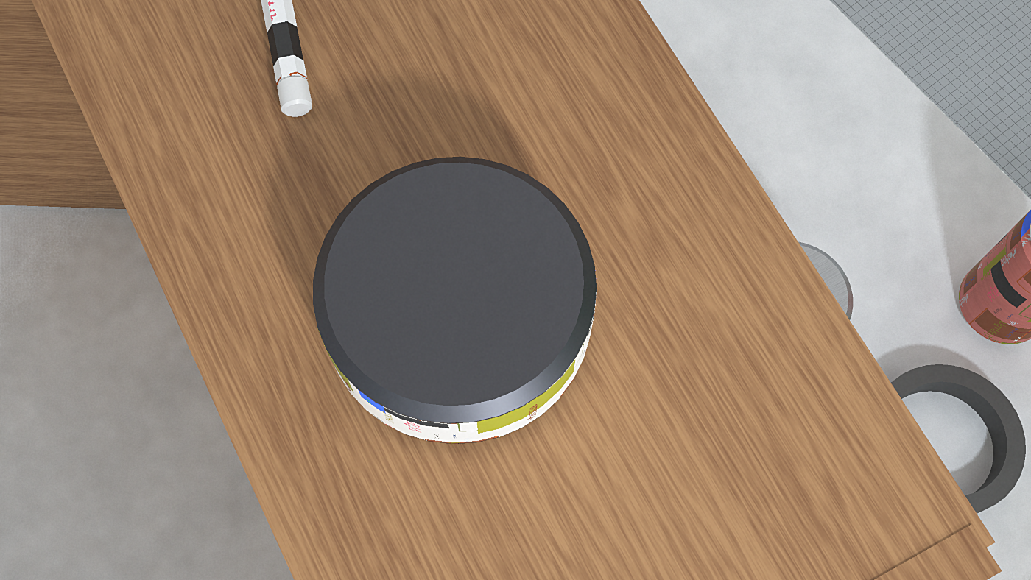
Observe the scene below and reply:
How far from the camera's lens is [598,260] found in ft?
1.29

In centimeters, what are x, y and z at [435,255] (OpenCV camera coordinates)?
(-2.4, -1.0, 35.7)

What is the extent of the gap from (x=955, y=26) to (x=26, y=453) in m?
1.57

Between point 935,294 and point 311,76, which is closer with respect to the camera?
point 311,76

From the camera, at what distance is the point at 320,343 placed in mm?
384

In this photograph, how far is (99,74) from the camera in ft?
1.37

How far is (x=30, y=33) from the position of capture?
0.64 metres

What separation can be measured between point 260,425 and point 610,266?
0.405 feet

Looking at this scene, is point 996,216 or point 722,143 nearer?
point 722,143

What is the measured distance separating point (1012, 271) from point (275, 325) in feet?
1.74

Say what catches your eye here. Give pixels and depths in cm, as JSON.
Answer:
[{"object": "can", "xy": [455, 299], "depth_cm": 35.2}]

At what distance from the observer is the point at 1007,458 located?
2.547 ft

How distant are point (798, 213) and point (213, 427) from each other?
437mm

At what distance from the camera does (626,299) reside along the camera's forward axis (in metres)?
0.39

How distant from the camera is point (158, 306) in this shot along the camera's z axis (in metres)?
0.84

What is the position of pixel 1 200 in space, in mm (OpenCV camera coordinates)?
(-366, -64, 854)

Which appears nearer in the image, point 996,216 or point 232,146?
point 232,146

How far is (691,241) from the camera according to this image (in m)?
0.40
